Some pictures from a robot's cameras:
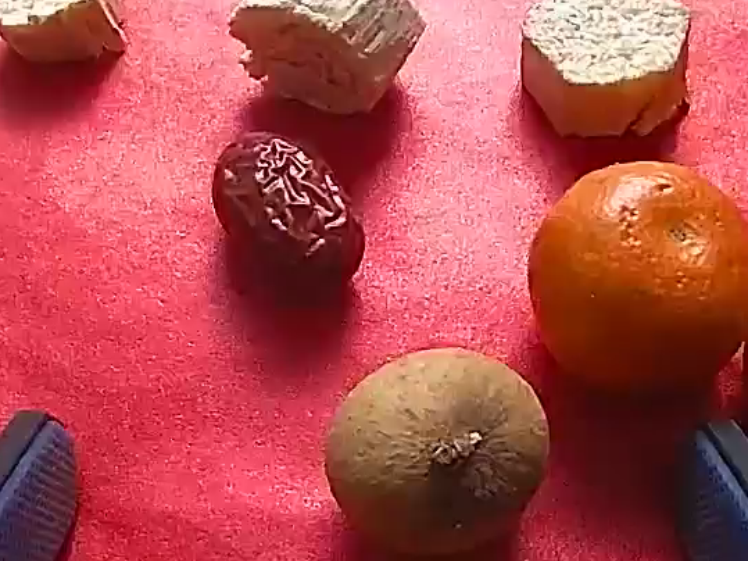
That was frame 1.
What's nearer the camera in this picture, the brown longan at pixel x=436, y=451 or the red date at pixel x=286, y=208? the brown longan
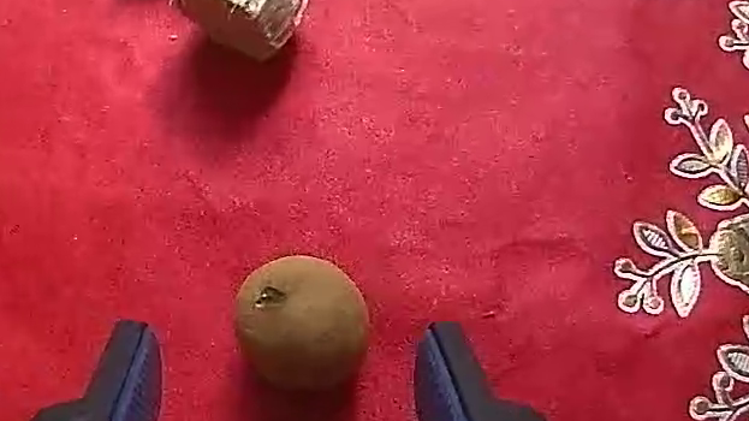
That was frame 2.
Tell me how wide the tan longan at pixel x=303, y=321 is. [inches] 0.9in
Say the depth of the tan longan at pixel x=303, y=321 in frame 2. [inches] 4.9in
